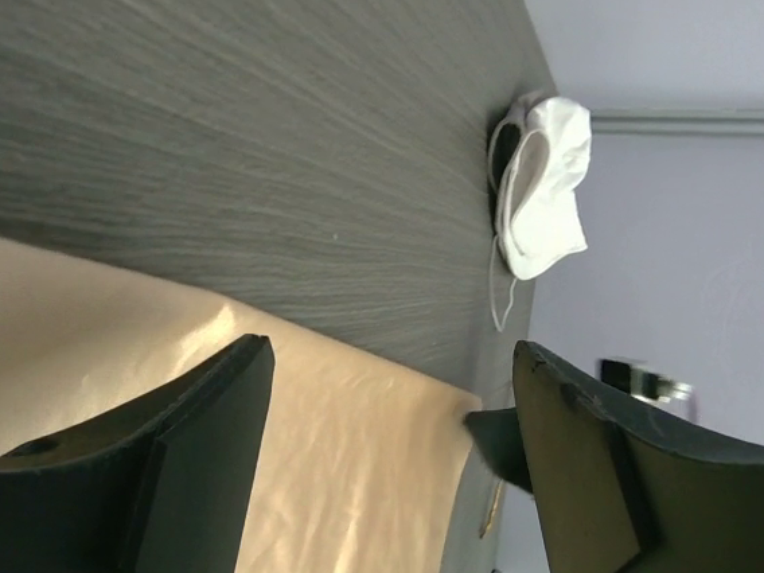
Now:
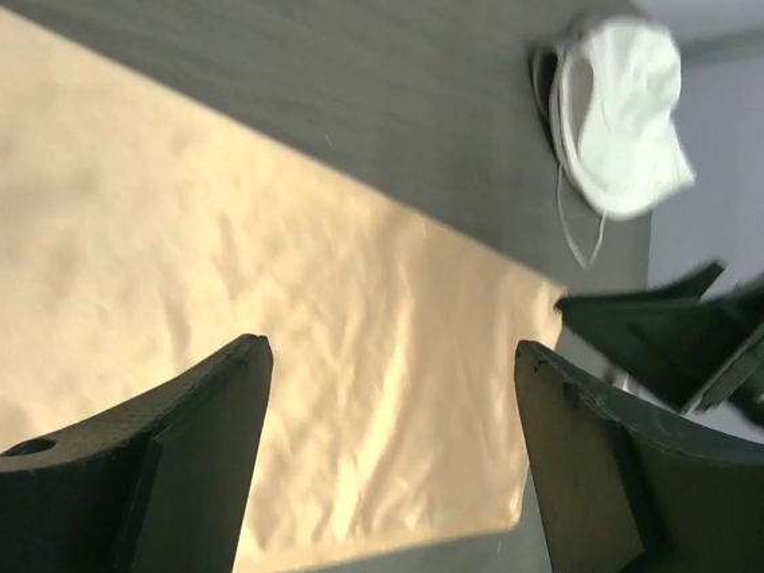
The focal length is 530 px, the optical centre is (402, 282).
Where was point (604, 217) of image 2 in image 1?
[514, 281]
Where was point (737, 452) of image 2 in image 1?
on the gripper
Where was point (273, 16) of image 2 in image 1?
[303, 77]
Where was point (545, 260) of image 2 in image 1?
[477, 332]
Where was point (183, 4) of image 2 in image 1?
[209, 56]
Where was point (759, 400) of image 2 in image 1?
hidden
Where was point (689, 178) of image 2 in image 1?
[583, 247]
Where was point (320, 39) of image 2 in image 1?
[343, 108]
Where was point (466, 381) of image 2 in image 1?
[416, 480]
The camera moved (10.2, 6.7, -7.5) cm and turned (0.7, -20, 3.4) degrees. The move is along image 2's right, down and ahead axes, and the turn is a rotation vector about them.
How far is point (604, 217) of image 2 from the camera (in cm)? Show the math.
Same point in image 1: (514, 281)
Lens distortion: small
With the camera's turn undone = (514, 281) rotated by (-0.7, 20, -3.4) degrees = (732, 274)
Parallax in x = 732 - 604 = 128 px
Pixels from centre = 732 - 402 = 330 px
Depth = (focal length × move right - pixels from centre × move ahead) / parallax = (530 × 10.2 - 330 × (-7.5)) / 128 = (5406 - (-2475)) / 128 = 7881 / 128 = 61.6 cm
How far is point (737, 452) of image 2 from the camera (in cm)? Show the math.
Same point in image 1: it moves with the camera, so can't triangulate
Depth by eye ≈ 6.7 cm
